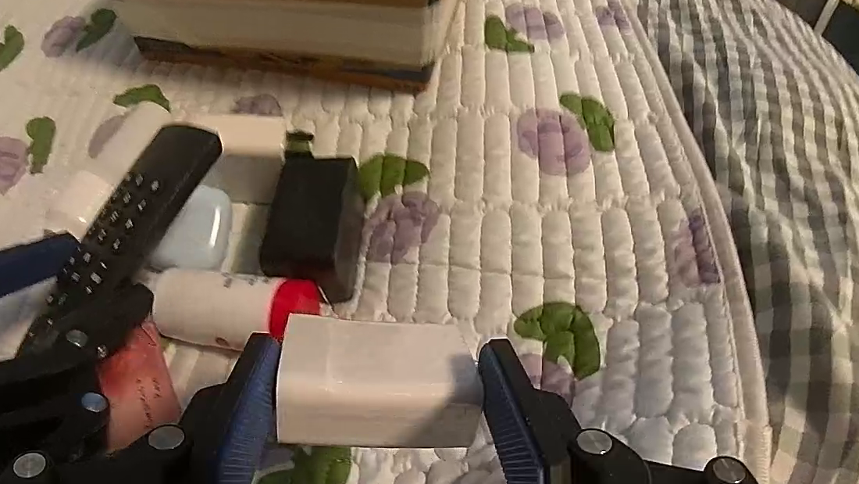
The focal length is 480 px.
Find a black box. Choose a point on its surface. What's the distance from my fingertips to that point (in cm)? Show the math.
Where the fingertips would meet: pixel (385, 353), depth ≈ 12.9 cm
Black box: pixel (313, 230), depth ≈ 21.7 cm
Ahead = object depth - fingertip depth = 21.7 - 12.9 = 8.8 cm
Right of the fingertips ≈ -3.2 cm
Down from the fingertips ≈ -3.2 cm
Total distance = √(ahead² + right² + down²) = √(8.8² + (-3.2)² + (-3.2)²) = 9.9 cm
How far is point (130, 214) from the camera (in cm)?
17.2
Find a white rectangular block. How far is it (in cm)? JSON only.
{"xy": [352, 381], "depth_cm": 10.6}
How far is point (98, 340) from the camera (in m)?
0.135
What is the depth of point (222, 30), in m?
0.264
